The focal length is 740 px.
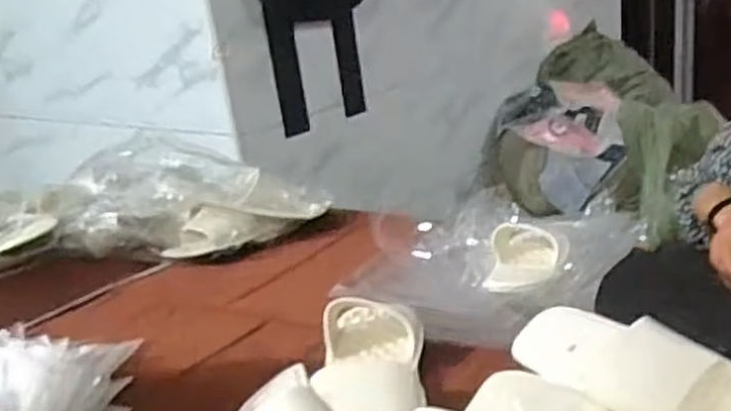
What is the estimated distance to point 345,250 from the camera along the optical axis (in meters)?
1.147

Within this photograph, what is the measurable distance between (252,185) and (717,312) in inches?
30.29

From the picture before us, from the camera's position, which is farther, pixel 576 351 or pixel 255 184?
pixel 255 184

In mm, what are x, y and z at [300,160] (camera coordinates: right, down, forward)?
(-174, -129, 2274)

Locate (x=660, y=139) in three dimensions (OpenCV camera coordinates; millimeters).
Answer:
(854, -193, 2032)

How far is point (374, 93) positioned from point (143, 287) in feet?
5.676

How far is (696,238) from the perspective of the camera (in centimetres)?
102.4

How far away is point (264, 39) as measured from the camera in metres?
2.099

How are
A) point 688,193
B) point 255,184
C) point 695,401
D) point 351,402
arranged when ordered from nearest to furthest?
point 695,401 < point 351,402 < point 688,193 < point 255,184

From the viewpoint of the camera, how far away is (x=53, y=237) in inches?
50.17

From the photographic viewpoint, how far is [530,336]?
2.565ft

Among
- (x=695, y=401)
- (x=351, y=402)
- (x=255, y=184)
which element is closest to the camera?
(x=695, y=401)

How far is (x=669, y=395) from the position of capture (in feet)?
2.006

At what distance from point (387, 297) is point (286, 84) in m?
1.320

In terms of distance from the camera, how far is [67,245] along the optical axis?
1.269 metres

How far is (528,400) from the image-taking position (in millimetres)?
686

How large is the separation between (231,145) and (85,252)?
86.0 cm

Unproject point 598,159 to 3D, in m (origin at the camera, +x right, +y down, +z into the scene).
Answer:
(0.873, -0.176, 2.674)

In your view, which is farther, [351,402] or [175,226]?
[175,226]

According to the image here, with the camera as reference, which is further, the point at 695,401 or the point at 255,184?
the point at 255,184

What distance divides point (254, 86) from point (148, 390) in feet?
4.518

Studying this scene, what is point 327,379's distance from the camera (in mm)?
726

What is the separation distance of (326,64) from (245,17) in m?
0.278
